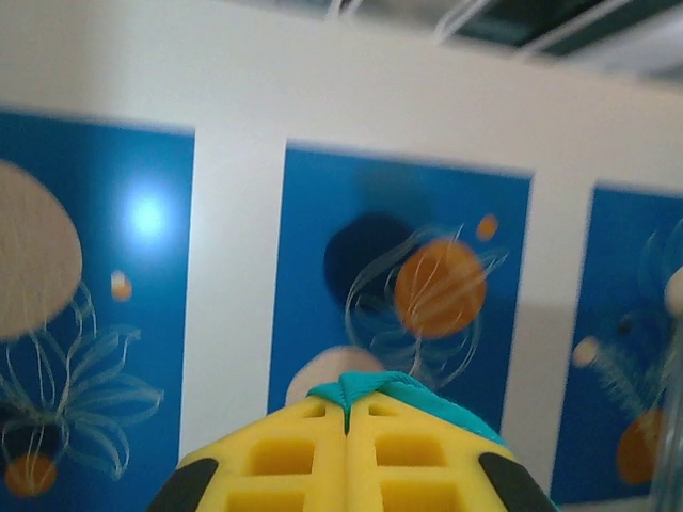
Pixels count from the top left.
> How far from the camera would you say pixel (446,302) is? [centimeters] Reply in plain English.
68.4 centimetres or so.
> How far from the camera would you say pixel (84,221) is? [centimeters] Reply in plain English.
54.1 centimetres or so.
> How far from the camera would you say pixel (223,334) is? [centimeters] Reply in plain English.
60.3 centimetres or so.
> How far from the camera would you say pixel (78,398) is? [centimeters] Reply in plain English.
56.4 centimetres or so.
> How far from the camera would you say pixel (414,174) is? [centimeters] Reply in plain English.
64.6 centimetres or so.
